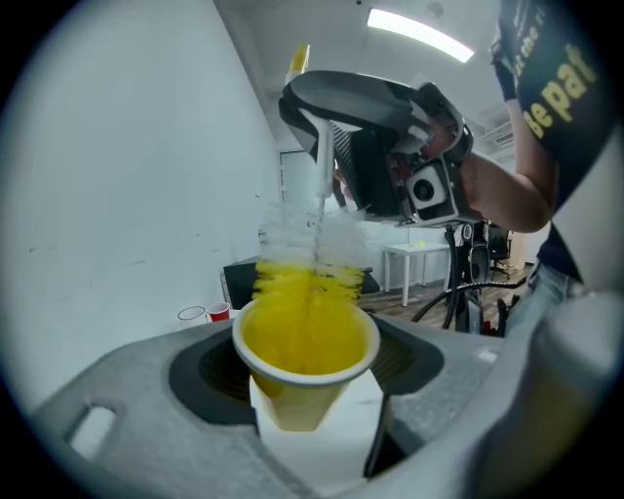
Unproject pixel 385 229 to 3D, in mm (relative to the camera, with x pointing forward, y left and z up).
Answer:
(2188, -1178, 297)

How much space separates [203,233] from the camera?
0.56 m

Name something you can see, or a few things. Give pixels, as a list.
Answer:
- small white-rimmed yellow cup [304,343]

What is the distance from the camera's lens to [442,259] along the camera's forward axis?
7.165ft

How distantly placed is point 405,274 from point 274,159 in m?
2.33

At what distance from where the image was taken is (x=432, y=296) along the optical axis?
186.9cm

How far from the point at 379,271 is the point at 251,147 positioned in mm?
2386

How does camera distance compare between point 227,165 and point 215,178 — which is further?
point 227,165

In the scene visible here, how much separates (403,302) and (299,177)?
7.693 feet

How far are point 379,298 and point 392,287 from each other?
1.376 feet

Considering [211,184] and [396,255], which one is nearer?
[211,184]

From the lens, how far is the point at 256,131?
117.6 centimetres

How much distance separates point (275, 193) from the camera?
188.2 centimetres

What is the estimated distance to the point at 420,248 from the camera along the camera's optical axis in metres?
1.77

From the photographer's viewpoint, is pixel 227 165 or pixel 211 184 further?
pixel 227 165

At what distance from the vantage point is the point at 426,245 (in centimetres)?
191.9

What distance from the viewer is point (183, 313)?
1.032 feet

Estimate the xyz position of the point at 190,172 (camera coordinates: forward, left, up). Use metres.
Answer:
(0.458, 0.493, 0.311)
